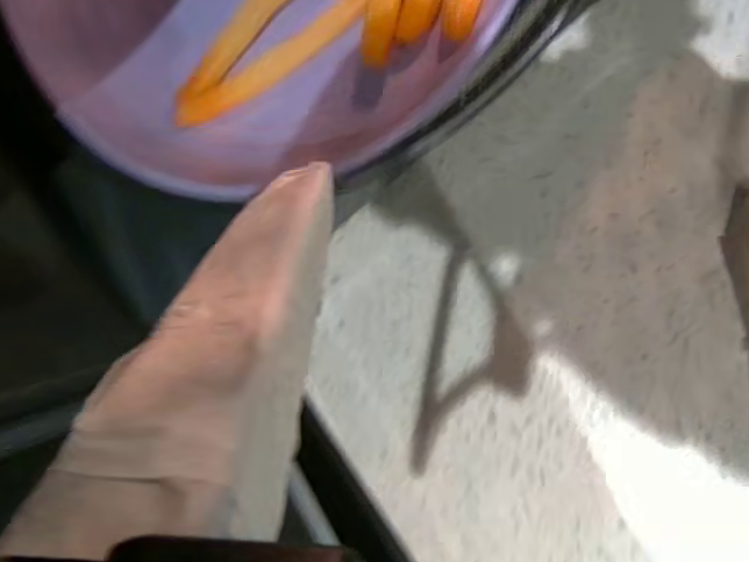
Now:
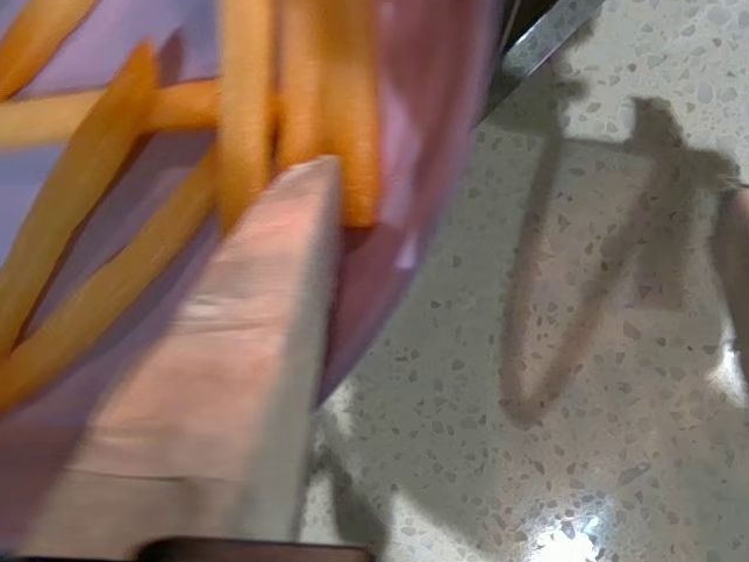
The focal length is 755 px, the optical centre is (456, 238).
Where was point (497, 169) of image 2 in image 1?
[625, 30]
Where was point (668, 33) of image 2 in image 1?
out of view
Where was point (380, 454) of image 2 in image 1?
[512, 246]
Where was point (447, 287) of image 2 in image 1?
[577, 120]
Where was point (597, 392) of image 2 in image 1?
[686, 207]
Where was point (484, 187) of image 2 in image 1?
[614, 44]
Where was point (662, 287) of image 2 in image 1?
[746, 128]
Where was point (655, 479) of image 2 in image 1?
[724, 278]
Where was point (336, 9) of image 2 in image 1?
out of view
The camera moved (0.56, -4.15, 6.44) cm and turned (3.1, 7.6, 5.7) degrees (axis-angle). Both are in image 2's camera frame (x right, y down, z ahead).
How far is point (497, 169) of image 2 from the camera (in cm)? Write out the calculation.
Same point in image 1: (625, 30)
Lens distortion: small
With the camera's turn undone = (625, 30) rotated by (-3.1, -7.6, -5.7) degrees = (502, 66)
Parallax in y = 66 - 169 = -103 px
Pixels from centre = 66 - 238 = -172 px
Depth = (focal length * move down - pixels from centre * move ahead) / parallax = (755 * (-4.15) - (-172) * 6.44) / (-103) = (-3133.25 - (-1107.68)) / (-103) = -2025.57 / (-103) = 19.7 cm
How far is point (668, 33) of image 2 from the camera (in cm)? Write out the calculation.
Same point in image 1: out of view, so can't triangulate
Depth by eye ≈ 18.2 cm
